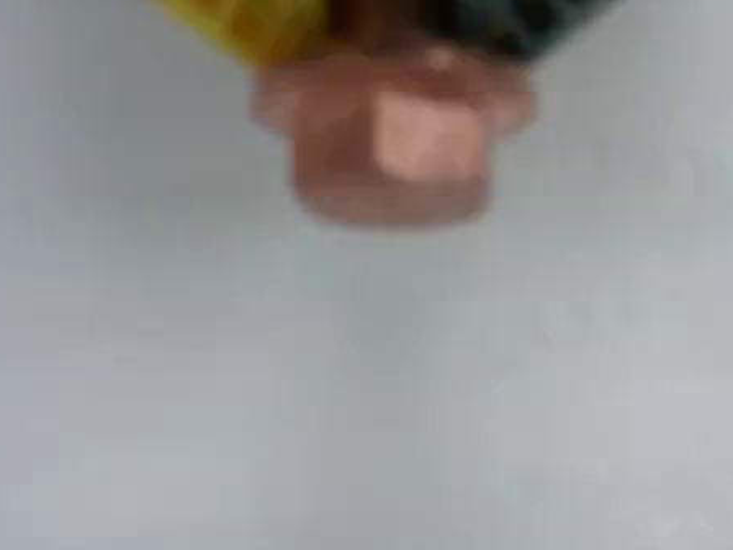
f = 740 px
What depth would a depth sensor at the camera report for the spot at (701, 308)? A rough figure will do.
162mm.
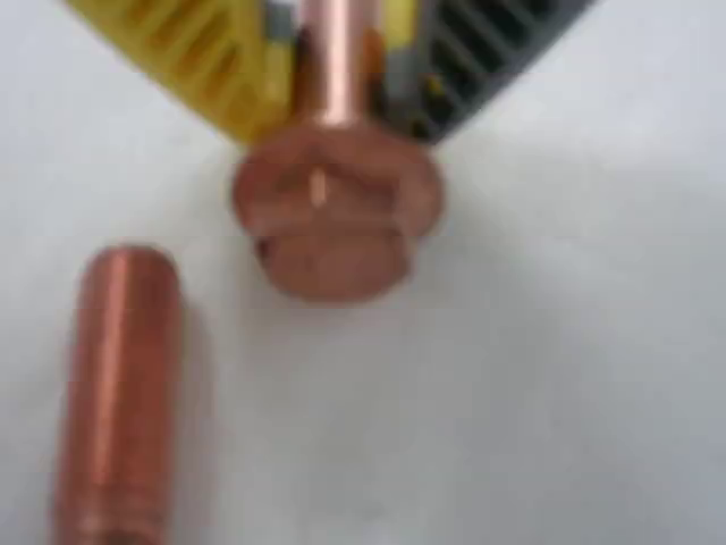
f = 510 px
What depth would a depth sensor at the camera report for the spot at (511, 115)? A rough figure will do.
107mm.
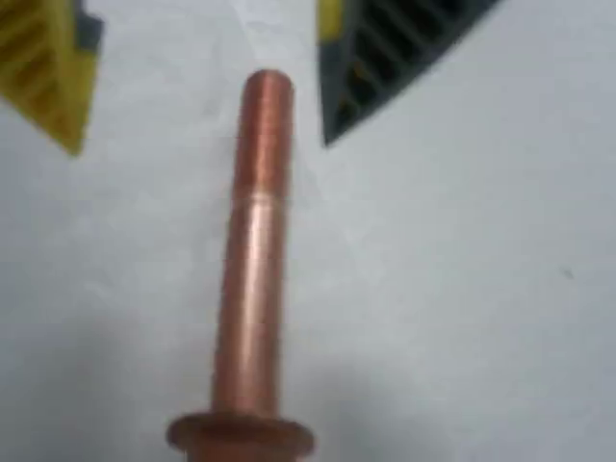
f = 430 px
What depth would a depth sensor at the camera report for the spot at (601, 433)? A rough figure will do.
175mm.
